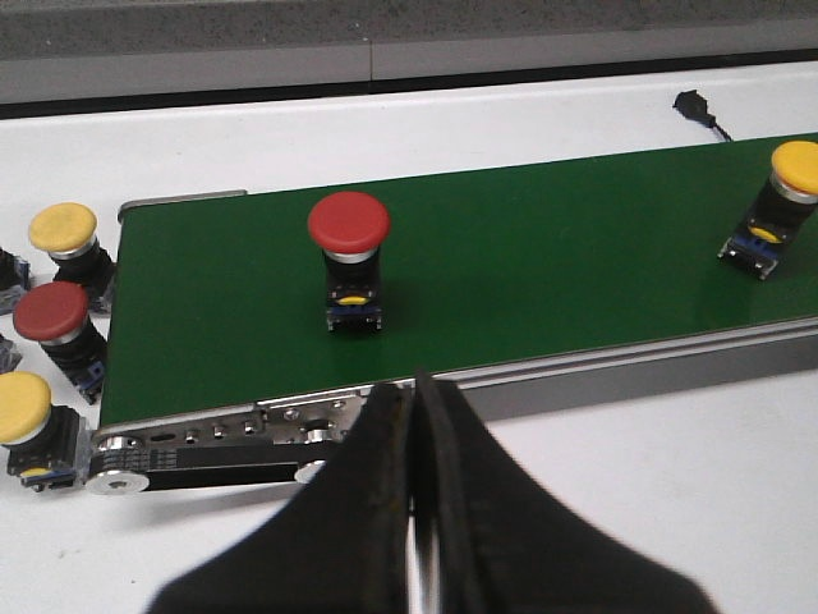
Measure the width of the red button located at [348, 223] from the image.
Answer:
The breadth of the red button located at [348, 223] is about 3.7 cm.
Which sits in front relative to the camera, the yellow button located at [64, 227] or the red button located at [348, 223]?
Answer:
Between the yellow button located at [64, 227] and the red button located at [348, 223], the one closer to the camera is the red button.
